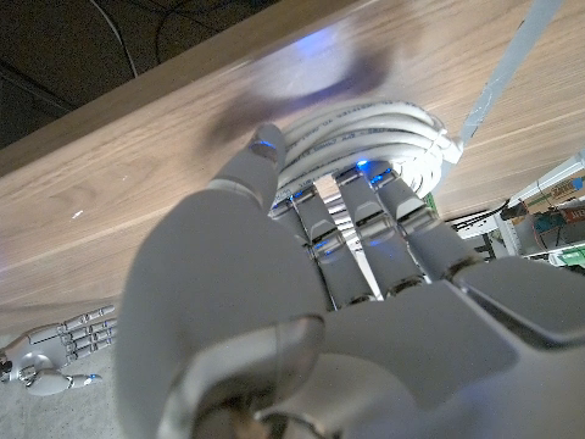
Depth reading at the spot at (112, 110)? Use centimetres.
16.7
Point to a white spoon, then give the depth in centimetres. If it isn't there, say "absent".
absent
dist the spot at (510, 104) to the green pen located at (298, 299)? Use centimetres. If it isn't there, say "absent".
absent
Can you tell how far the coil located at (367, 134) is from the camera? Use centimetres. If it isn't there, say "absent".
13.3
